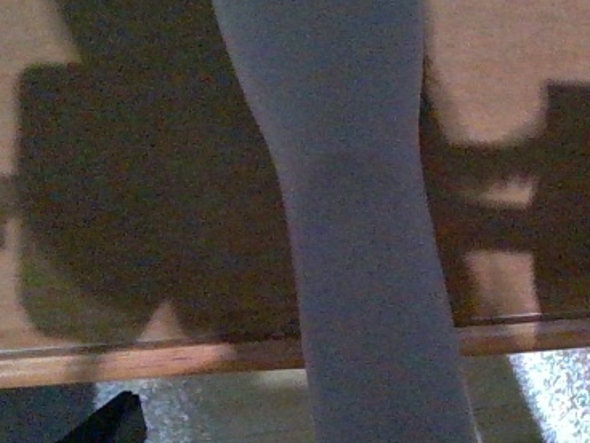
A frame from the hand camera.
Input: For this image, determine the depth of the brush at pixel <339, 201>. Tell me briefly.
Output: It's 11.3 cm away.
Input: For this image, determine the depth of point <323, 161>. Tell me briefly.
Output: It's 11.8 cm away.
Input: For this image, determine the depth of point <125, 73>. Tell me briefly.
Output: It's 17.0 cm away.
